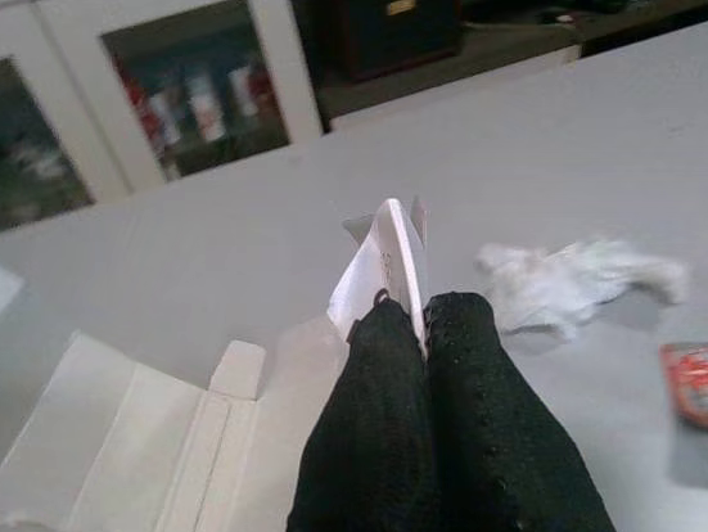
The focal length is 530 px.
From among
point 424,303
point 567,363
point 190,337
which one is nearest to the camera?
point 424,303

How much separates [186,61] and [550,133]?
75.5cm

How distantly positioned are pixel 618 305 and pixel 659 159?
0.17 m

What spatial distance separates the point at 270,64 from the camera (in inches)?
36.94

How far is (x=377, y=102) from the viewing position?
3.353 ft

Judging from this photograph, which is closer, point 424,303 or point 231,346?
point 424,303

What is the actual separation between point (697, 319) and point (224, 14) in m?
0.89

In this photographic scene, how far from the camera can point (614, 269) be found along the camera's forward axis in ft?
0.90

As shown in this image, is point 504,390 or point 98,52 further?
point 98,52

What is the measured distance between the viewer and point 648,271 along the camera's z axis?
268 millimetres

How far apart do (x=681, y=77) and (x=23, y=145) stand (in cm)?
103.6

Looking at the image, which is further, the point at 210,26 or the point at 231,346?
the point at 210,26

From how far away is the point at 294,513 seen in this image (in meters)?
0.06

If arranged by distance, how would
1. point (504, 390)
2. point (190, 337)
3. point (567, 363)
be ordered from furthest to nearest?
point (190, 337), point (567, 363), point (504, 390)

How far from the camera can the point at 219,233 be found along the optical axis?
0.43 m

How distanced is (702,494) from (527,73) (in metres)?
1.05

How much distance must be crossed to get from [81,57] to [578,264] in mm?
865

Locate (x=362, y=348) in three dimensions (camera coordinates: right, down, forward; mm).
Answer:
(1, 12, 76)

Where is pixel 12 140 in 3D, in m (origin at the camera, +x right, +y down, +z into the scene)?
(-0.611, -0.224, 0.969)

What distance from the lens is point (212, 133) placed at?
1013mm

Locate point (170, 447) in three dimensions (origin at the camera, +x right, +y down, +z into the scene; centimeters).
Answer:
(-6.5, 6.5, 18.7)

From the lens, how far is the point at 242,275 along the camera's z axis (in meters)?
0.37

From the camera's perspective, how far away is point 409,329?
8.3 centimetres
